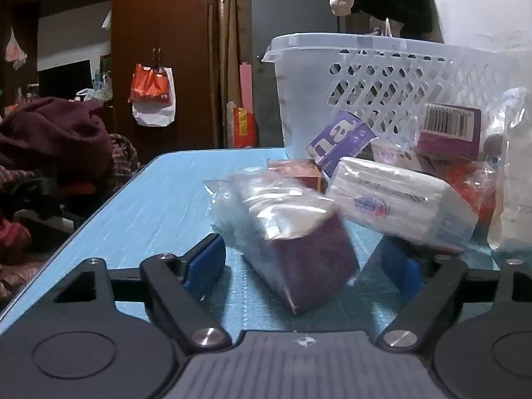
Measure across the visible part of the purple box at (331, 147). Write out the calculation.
Real span: about 4.7 cm
Edge pixels: (316, 163), (361, 120)
Span in pixels = sqrt((361 - 316)^2 + (163 - 120)^2) = 62 px
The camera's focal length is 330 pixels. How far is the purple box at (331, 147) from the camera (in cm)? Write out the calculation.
Distance = focal length * real span / span in pixels = 330 * 4.7 / 62 = 25.0 cm
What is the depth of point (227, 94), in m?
2.61
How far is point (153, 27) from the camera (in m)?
2.10
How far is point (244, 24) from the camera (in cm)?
262.0
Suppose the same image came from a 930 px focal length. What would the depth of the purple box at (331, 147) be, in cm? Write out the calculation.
Distance = focal length * real span / span in pixels = 930 * 4.7 / 62 = 70.5 cm
